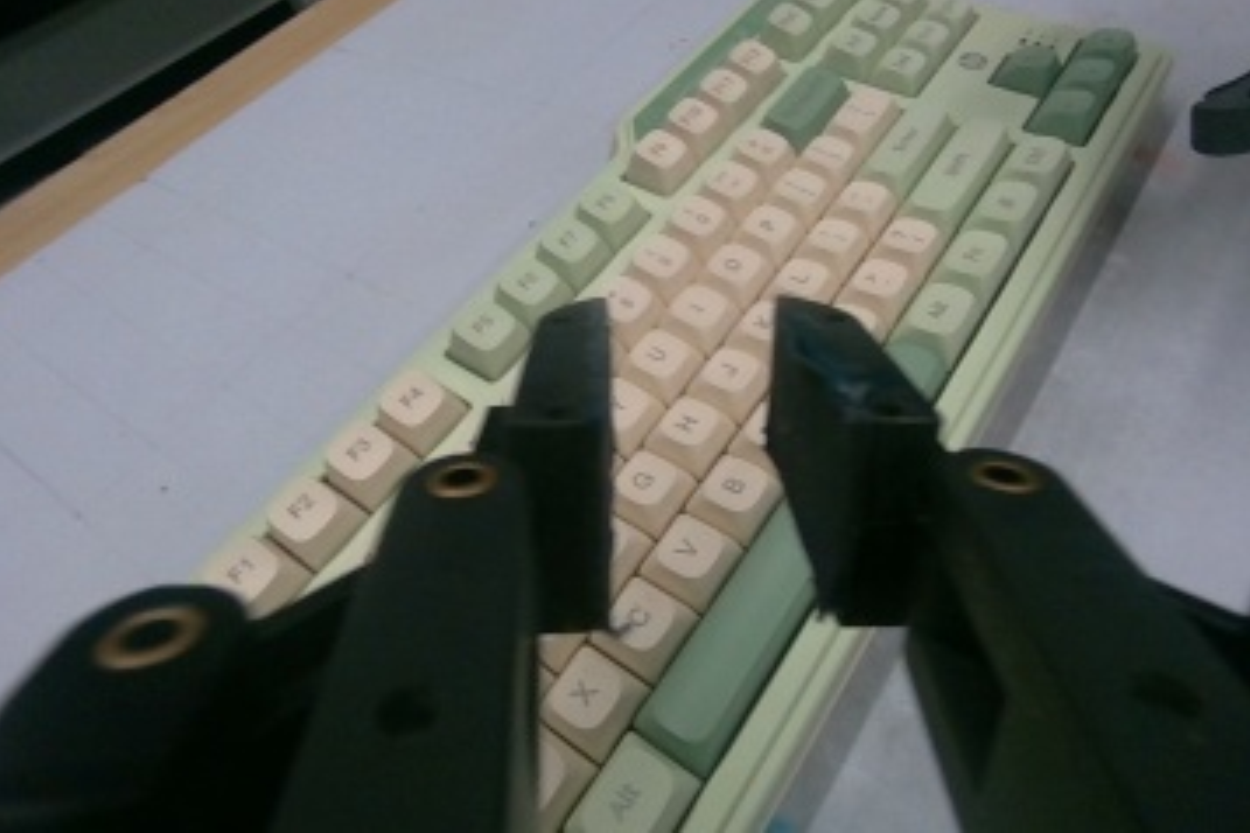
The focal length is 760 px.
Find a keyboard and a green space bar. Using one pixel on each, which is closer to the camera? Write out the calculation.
Keyboard: at (870, 159), depth ≈ 24.2 cm
Green space bar: at (691, 719), depth ≈ 15.0 cm
Comparison: 15.0 < 24.2
Closer: green space bar
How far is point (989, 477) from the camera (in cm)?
7.8
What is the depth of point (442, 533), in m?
0.069
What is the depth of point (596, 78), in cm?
34.7
